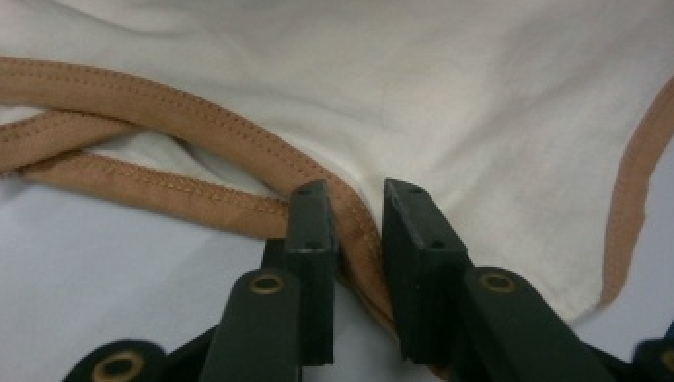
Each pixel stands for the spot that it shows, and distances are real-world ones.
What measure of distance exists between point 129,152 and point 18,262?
0.039 metres

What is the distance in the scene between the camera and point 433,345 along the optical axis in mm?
75

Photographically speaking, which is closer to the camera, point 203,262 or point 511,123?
point 203,262

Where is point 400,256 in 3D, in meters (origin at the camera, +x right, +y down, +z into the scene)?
(0.012, 0.012, 0.081)

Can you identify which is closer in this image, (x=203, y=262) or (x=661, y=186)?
(x=203, y=262)

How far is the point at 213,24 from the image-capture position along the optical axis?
11.8 centimetres

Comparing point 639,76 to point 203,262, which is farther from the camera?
point 639,76

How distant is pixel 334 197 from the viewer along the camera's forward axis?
95 mm

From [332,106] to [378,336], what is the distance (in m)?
0.060

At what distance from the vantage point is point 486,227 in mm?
103

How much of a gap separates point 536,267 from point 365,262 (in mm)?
42

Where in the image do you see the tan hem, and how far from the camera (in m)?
(201,131), 0.096 m

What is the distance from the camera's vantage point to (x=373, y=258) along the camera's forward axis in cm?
9.2

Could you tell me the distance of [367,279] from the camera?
0.090m

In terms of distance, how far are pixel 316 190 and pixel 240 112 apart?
30 mm

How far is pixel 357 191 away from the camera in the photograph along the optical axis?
100 mm

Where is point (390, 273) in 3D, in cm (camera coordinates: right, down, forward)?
(1.1, 1.7, 8.6)

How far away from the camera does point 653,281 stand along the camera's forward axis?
0.122m
